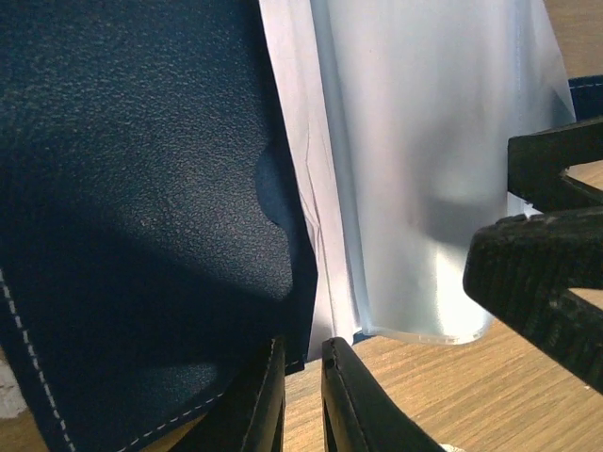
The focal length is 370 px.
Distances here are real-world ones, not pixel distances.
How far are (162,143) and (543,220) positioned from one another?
0.245ft

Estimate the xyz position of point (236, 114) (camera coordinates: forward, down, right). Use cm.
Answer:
(8.5, -2.7, -1.5)

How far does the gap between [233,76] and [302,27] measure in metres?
0.020

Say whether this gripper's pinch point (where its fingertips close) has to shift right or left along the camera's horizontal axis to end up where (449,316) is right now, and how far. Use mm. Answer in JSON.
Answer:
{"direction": "right", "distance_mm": 36}

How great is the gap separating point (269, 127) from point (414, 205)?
0.039 meters

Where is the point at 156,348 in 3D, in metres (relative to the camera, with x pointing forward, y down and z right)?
(0.085, 0.027, -0.033)

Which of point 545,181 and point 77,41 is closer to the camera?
point 77,41

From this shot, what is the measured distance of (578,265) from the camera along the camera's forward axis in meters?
0.055

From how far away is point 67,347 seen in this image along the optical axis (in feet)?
0.253

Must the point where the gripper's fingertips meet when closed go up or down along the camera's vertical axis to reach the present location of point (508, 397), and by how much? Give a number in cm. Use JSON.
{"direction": "down", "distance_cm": 3.3}

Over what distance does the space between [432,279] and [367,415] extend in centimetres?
4.2

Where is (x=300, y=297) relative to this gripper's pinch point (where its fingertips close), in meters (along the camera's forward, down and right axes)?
(0.001, -0.017, -0.001)

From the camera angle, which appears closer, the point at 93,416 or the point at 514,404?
the point at 93,416

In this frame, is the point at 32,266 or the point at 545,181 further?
the point at 545,181

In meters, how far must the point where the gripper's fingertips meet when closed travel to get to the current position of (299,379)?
0.013

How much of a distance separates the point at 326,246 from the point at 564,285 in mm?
52

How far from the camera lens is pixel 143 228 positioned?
8.0 centimetres

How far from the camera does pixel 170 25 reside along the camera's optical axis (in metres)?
0.077

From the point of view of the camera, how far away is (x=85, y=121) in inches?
2.88

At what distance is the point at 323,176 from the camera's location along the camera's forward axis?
9.3cm

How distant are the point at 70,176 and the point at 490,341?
14.4 cm

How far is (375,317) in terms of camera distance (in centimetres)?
9.9

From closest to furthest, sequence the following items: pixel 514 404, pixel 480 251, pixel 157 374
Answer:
pixel 480 251 < pixel 157 374 < pixel 514 404

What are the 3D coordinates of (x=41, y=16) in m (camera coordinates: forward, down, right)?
(0.069, -0.040, -0.048)

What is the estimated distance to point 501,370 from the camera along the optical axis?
0.142 meters

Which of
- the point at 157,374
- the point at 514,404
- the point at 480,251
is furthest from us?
the point at 514,404

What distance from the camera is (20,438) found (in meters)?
0.077
